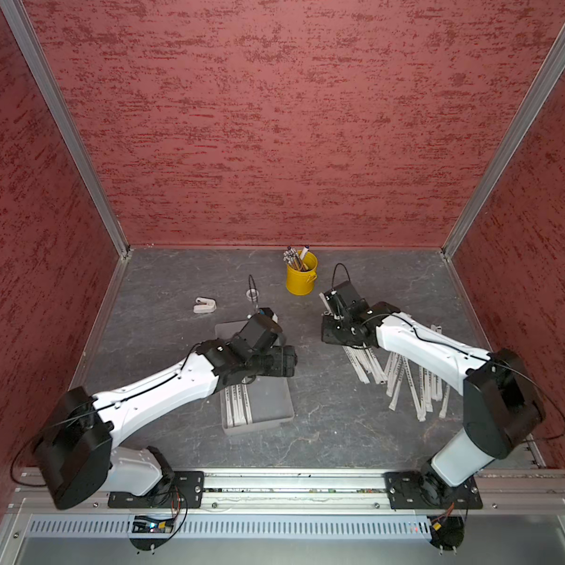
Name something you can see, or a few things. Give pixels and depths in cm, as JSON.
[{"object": "aluminium base rail", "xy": [255, 490], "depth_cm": 77.0}, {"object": "yellow metal cup", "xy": [299, 282], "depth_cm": 105.3}, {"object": "perforated cable duct", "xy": [39, 527], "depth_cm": 71.3}, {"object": "white plastic clip", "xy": [203, 304], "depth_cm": 105.7}]
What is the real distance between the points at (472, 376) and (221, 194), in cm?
86.2
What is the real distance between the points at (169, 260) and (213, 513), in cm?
77.5
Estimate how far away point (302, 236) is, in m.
1.235
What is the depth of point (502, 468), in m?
0.799
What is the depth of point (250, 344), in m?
0.620
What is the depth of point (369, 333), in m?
0.642
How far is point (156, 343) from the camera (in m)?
0.989
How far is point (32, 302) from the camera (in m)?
0.801
